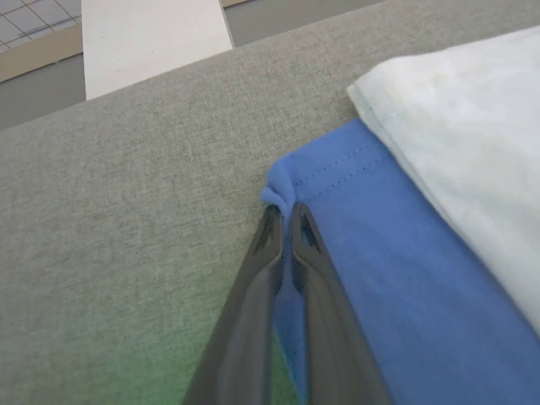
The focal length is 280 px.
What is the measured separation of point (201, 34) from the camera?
0.378 m

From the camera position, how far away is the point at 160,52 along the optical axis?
381mm

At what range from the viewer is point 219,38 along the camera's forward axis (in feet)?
1.220

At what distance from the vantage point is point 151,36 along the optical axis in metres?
0.389

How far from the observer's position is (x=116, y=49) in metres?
0.392

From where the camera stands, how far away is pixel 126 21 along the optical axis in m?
0.403

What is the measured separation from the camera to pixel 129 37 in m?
0.395
